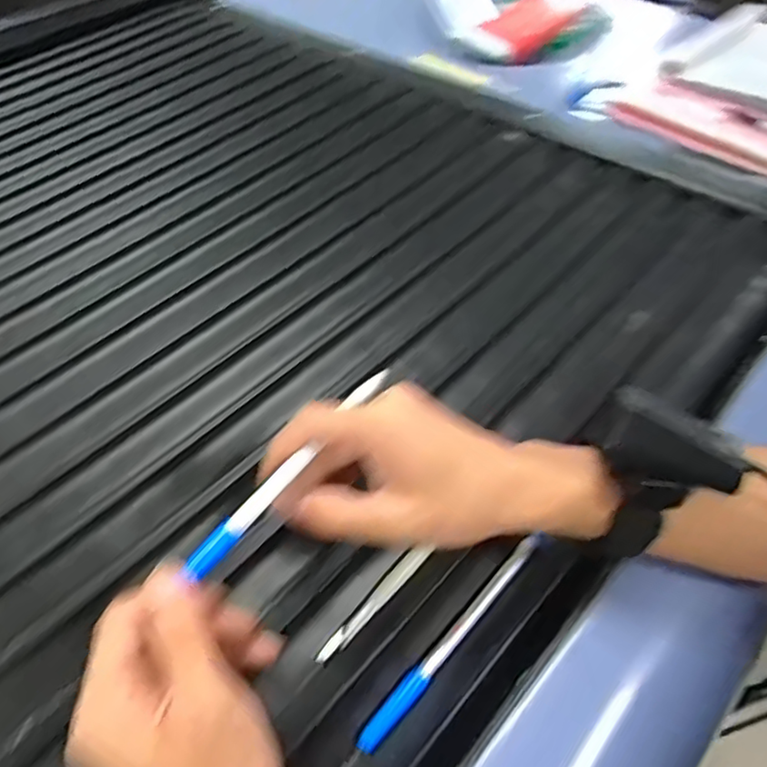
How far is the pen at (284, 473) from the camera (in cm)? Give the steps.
Edges: (379, 371), (184, 579)
True size across the view ~ 14.5 cm
Size in the image = sqrt((379 - 184)**2 + (579 - 371)**2) = 285 px
Focal length ~ 650 px
Distance = focal length * true size / size in the image = 650 * 14.5 / 285 = 33.1 cm
